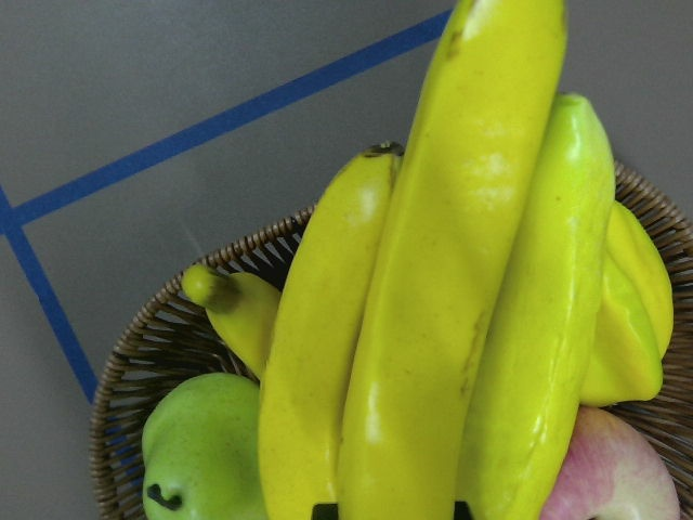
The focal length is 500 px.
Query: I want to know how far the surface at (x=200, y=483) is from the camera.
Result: I'd say 18.9 centimeters.
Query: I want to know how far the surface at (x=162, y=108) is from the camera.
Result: I'd say 25.9 centimeters.
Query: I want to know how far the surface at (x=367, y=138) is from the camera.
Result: I'd say 26.1 centimeters.
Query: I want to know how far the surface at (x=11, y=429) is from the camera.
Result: I'd say 28.1 centimeters.
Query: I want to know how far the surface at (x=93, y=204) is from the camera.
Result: I'd say 26.5 centimeters.
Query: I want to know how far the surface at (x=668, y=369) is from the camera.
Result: I'd say 24.8 centimeters.
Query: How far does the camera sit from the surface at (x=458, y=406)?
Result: About 13.9 centimeters from the camera.
